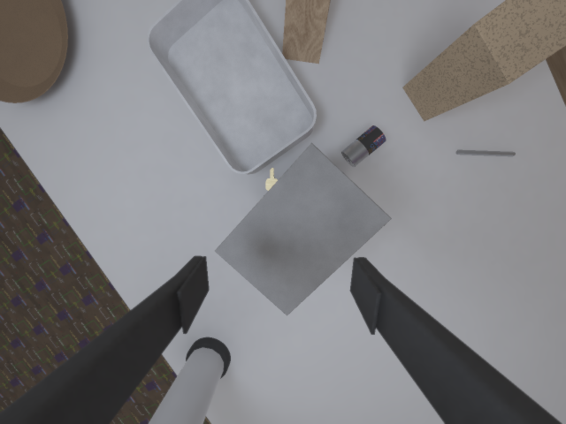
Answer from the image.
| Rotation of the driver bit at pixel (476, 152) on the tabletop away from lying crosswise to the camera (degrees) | 3° |
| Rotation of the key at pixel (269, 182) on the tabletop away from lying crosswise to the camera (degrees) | 87° |
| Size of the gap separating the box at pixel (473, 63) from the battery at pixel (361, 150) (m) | 0.07 m |
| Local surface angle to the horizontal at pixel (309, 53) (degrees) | 35° |
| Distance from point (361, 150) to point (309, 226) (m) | 0.22 m |
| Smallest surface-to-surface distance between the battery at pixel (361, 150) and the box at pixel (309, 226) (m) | 0.04 m |
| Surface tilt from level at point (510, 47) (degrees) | 0° |
